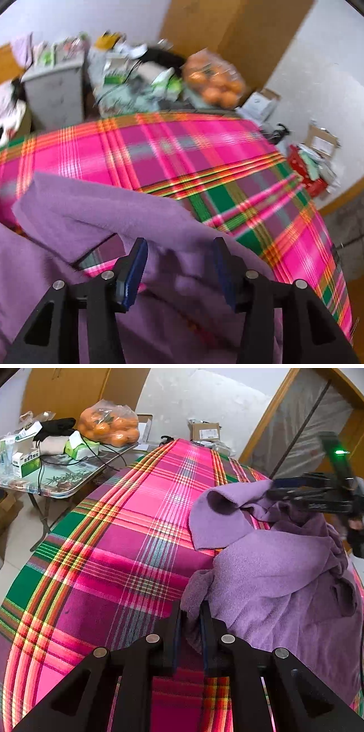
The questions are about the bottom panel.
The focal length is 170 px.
Input: Compute the depth of the cluttered folding table located at column 54, row 480 in camera coordinates.
Output: It's roughly 0.379 m from the lens.
Input: Give me the range from the camera to the crumpled purple fleece garment located at column 276, row 569.
Output: Its depth is about 0.150 m.
Input: which is nearer, pixel column 169, row 423 or the pink plaid sheet located at column 116, row 547
Output: The pink plaid sheet located at column 116, row 547 is nearer.
Input: Which is farther away in this picture, pixel column 194, row 438 or pixel column 190, row 590?
Output: Looks like pixel column 194, row 438.
Input: How distant is the pink plaid sheet located at column 116, row 547 from the cardboard box located at column 206, row 430?
Output: 1.244 m
Input: How much farther than pixel column 162, row 524 is the cardboard box located at column 206, row 430 from the camera?
Output: Close to 0.840 m.
Input: Report the depth value at pixel column 189, row 482.
Output: Looks like 0.276 m.
Input: Checking: how far is pixel column 166, row 509 from my camera right now?
Output: That's 0.207 m.
